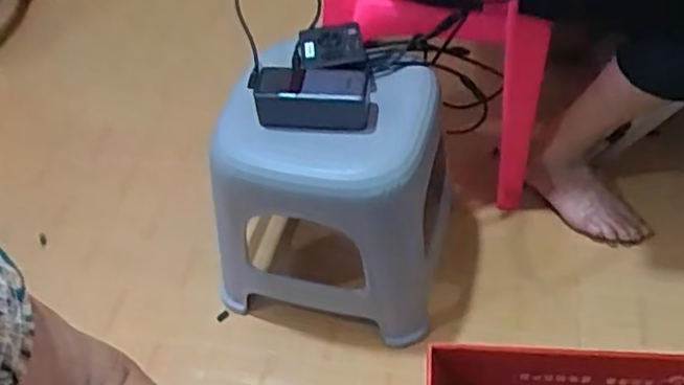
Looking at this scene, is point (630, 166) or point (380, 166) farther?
point (630, 166)

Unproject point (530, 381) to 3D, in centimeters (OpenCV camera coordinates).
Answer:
(20.7, 20.7, 75.6)

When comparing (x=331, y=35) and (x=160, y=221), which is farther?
(x=160, y=221)

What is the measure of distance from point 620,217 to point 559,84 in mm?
224

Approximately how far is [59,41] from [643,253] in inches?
52.94

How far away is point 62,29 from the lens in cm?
162.6

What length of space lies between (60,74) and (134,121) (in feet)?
0.731

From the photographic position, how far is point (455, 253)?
1.021m

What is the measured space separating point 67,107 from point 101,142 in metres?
0.128

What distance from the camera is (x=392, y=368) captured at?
0.947m

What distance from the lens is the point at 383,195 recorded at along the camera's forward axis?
780 millimetres

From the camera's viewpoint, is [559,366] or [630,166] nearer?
[559,366]

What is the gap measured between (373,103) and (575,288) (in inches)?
17.77

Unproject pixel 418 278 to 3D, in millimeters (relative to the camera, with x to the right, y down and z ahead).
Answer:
(94, 106, 847)

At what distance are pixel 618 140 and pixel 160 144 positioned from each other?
3.203 feet

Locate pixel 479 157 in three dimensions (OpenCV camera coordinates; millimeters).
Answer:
(240, -61, 1206)

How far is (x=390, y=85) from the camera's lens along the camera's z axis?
878mm

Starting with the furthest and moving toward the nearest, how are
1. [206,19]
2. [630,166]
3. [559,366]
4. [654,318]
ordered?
[206,19], [630,166], [654,318], [559,366]

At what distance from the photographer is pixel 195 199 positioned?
1518mm

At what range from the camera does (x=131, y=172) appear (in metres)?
1.583

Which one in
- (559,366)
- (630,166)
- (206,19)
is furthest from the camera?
(206,19)

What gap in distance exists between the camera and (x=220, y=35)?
1.483 metres

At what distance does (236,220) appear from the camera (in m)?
0.890
